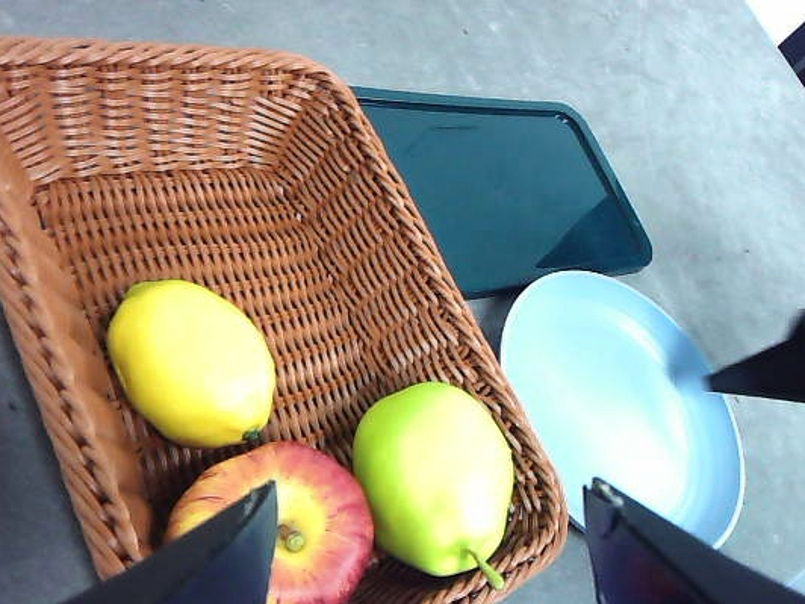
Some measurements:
What's the actual width across the lemon?
72 mm
closer to camera: the plate or the green apple?
The green apple
How much distance lies between the green apple @ (433,460) and the basket @ (114,165), point to point?
222 mm
